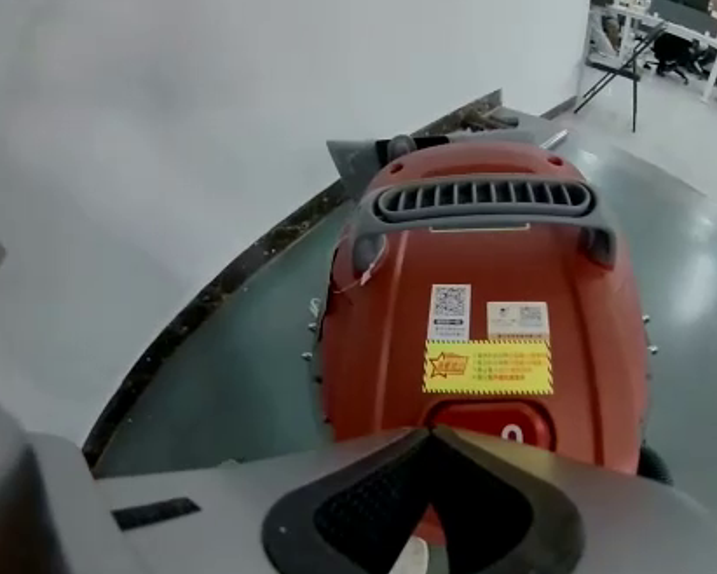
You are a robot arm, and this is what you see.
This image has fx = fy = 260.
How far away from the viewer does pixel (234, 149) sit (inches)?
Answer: About 26.1 in.
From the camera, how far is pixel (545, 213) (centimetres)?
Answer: Pixel (545, 213) sits about 10.3 cm away.
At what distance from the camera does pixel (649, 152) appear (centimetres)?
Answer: Depth: 90.6 cm.
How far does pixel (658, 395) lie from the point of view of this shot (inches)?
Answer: Looks like 11.0 in.
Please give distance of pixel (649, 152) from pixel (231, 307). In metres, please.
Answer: The distance is about 2.368 m.
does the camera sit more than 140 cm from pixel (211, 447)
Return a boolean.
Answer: False
